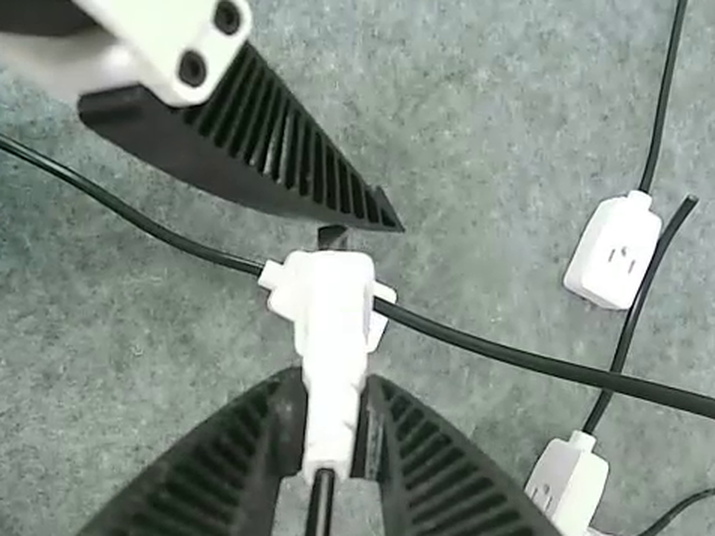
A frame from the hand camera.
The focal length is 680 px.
Q: Find the depth of the outlet socket at pixel (281, 296). Report lengths in metres. Just the number.
A: 0.279
Q: how far away is the grey carpet at pixel (484, 75) from the camera in this shot
Report lengths in metres. Just the number.
A: 0.324
Q: Please report the distance between the lens and point (135, 138). Report lengths in metres. Just the number.
A: 0.112
